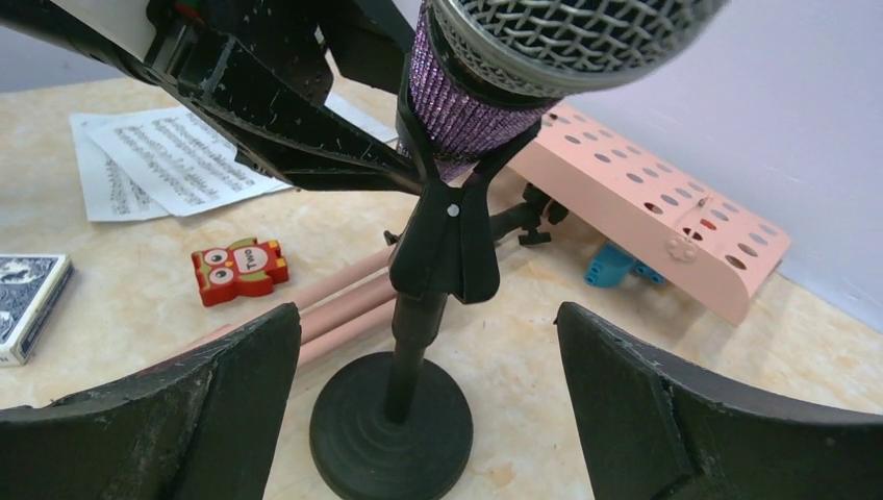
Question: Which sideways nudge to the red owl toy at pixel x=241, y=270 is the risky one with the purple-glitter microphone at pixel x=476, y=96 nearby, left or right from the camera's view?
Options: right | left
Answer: right

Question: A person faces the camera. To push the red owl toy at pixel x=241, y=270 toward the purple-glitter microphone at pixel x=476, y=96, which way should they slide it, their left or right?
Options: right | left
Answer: left

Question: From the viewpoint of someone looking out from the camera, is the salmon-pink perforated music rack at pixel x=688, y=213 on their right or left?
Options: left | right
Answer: right

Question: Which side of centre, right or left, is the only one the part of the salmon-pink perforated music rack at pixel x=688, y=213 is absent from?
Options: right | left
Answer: left

